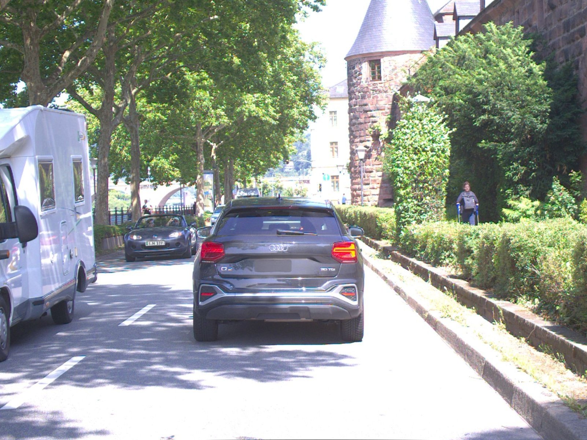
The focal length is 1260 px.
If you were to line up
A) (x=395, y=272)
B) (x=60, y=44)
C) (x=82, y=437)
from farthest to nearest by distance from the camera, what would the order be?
1. (x=60, y=44)
2. (x=395, y=272)
3. (x=82, y=437)

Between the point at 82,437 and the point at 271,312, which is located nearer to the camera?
the point at 82,437

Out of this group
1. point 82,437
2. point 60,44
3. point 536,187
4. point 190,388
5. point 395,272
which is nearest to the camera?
point 82,437

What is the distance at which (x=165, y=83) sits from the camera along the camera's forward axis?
238 feet

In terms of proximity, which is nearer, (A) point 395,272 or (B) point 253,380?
(B) point 253,380

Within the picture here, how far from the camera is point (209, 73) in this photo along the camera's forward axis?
2853 inches

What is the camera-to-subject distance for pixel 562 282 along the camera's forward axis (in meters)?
11.6

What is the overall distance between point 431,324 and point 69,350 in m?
4.56

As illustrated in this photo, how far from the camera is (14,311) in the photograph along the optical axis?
1222 cm

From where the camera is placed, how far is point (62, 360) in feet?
39.1

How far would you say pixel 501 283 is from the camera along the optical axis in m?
15.4

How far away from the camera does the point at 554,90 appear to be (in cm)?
3508

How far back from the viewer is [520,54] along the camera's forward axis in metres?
36.9

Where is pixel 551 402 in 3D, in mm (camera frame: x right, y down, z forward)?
(1727, 1213, 8397)

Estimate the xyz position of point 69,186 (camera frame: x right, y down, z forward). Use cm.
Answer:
(-260, -38, 1464)

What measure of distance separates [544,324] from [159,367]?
137 inches

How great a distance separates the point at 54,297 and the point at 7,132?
1.88 m

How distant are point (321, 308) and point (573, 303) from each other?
267 centimetres

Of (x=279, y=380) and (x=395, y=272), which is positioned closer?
(x=279, y=380)

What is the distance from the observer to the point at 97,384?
33.8 ft

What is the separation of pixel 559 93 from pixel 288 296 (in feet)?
81.2

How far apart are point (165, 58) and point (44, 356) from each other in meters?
53.2

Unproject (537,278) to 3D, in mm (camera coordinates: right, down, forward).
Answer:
(2600, 624, 13381)
